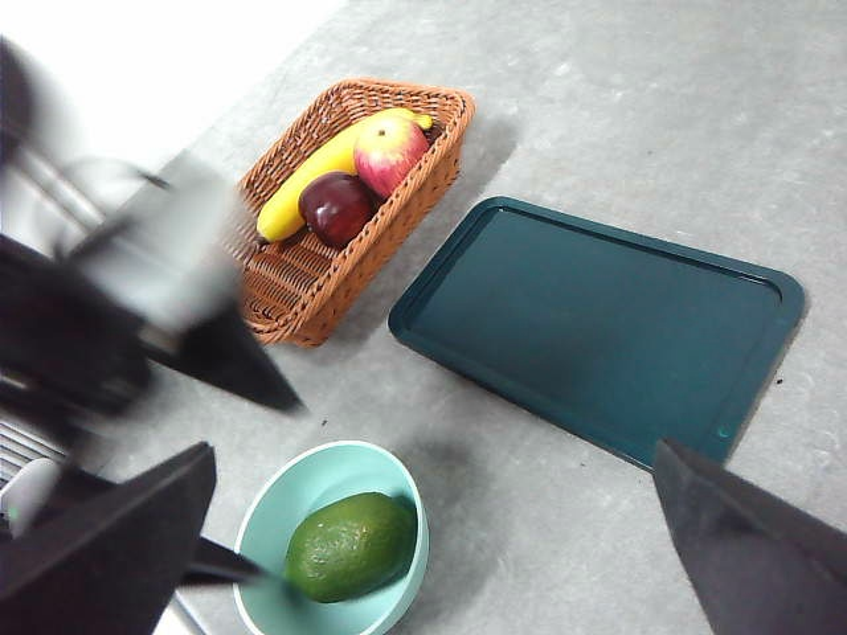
Looking at this frame, how far are the fingertips from the avocado at x=351, y=547? Measure in cm.
Roughly 24.9cm.
pointing at the bowl at x=270, y=529: required horizontal and vertical move
Measure in cm.
10.3cm left and 18.9cm down should do it.
Approach-axis distance from fingertips to the bowl at x=270, y=529, please. Measure in cm.
19.8cm forward.
